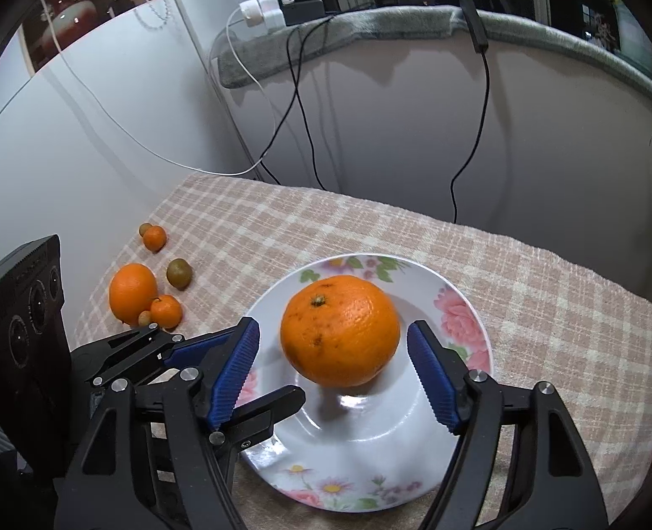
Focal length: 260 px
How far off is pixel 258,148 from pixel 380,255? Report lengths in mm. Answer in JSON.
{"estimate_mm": 464}
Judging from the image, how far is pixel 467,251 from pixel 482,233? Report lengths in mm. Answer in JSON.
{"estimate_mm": 31}
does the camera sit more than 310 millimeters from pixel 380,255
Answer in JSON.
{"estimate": false}
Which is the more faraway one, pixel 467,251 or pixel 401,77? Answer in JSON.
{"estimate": "pixel 401,77"}
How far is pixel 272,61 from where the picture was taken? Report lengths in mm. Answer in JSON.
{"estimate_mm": 305}
